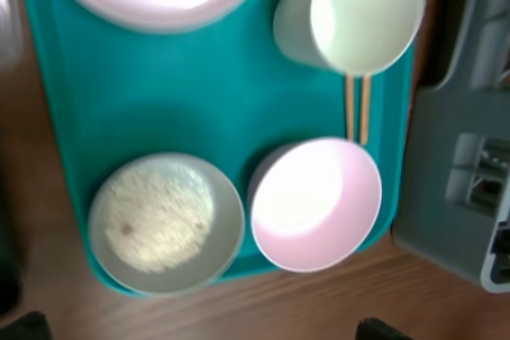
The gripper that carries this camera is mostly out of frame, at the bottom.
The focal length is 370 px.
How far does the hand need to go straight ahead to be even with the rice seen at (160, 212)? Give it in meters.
around 0.203m

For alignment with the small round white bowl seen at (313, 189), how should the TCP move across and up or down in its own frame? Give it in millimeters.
right 102mm, then down 67mm

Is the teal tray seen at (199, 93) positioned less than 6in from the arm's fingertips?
no

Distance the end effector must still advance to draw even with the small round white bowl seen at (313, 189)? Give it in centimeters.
around 24.4cm

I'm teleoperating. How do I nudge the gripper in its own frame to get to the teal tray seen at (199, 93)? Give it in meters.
left 0.005m, then up 0.021m, then forward 0.238m

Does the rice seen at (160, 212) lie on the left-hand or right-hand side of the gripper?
left

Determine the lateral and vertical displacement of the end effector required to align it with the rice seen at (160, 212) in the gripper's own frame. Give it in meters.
left 0.038m, then down 0.071m

